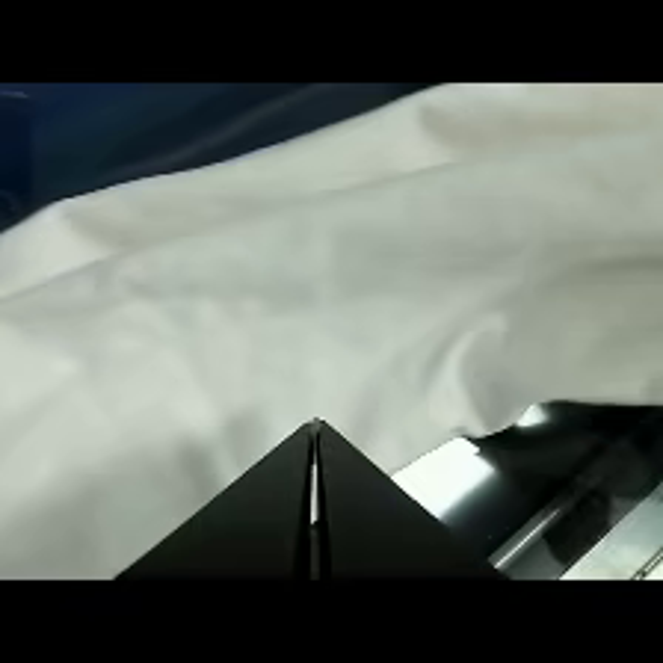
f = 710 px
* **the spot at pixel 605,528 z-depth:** 0.33 m
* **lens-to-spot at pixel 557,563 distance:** 0.33 m
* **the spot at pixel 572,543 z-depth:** 0.33 m
